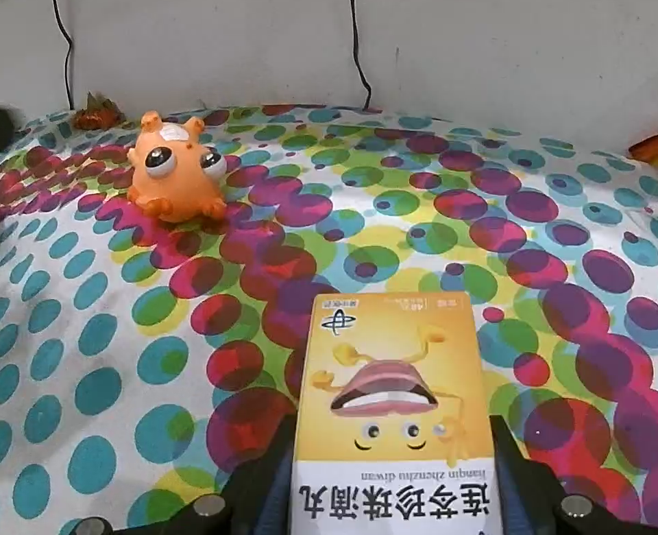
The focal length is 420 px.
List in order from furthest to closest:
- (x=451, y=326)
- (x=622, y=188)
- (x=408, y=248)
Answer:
(x=622, y=188) > (x=408, y=248) > (x=451, y=326)

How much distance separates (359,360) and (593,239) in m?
0.150

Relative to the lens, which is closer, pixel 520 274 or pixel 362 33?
pixel 520 274

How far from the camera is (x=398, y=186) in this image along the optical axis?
235mm

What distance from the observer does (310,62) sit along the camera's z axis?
0.311 metres

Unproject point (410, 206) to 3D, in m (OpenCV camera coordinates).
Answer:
(0.042, -0.033, 0.219)

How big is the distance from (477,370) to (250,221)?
155mm

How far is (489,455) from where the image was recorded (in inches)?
3.46

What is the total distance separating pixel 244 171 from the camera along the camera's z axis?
27.0 cm

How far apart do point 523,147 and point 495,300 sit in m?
0.150

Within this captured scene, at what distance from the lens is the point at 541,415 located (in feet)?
0.405

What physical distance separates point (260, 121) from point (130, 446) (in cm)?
26.4

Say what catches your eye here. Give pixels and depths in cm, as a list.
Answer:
- dotted cloth (57, 387): 16.1 cm
- yellow medicine box (393, 428): 9.8 cm

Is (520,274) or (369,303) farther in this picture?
(520,274)

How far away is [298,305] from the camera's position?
0.177 metres

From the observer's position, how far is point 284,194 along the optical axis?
9.54 inches

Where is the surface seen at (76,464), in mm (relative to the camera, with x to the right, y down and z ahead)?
(-104, 73, 132)

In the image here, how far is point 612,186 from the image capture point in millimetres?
219
